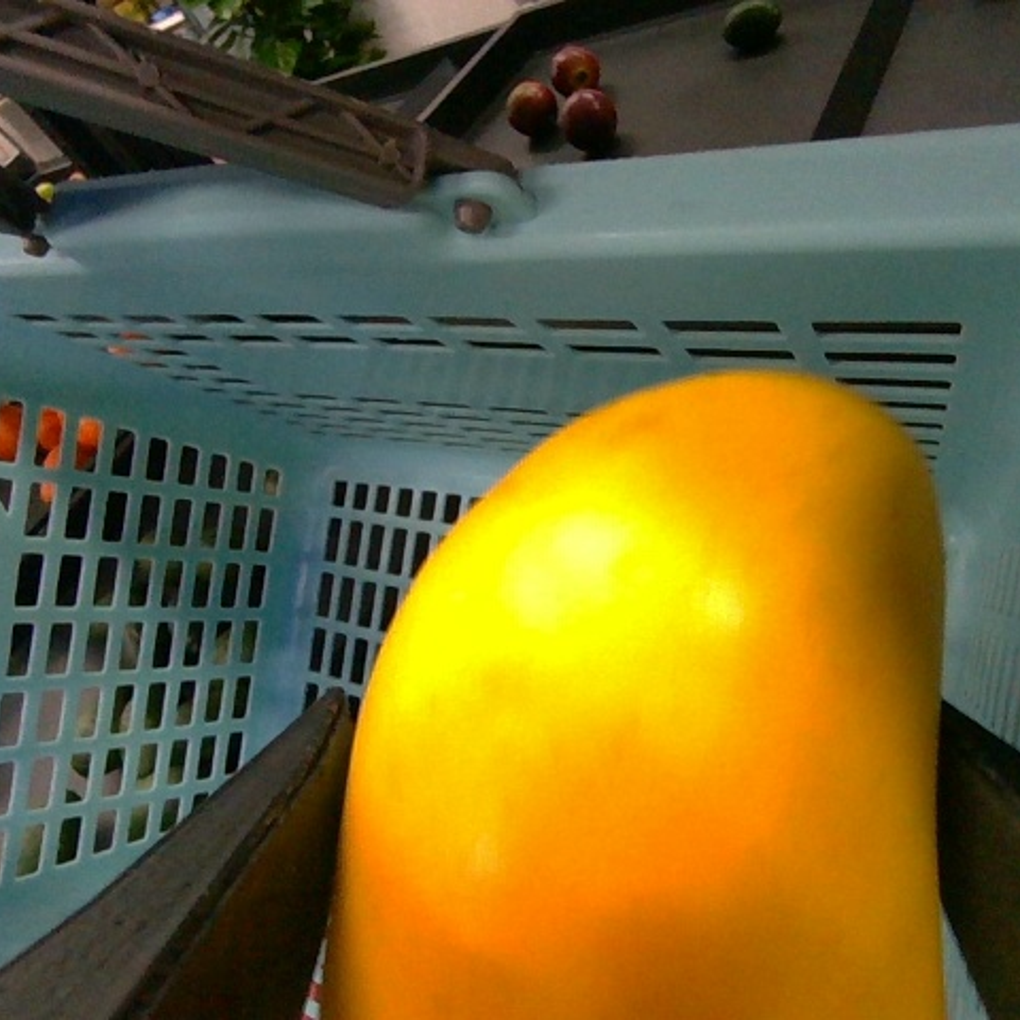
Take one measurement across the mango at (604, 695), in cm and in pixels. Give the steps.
Actual size: about 5.5 cm
Opposite edges: (366, 695), (938, 695)
Apparent size = 938 - 366 = 572 px
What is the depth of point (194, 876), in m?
0.068
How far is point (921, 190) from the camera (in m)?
0.122
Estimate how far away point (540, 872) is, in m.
0.069
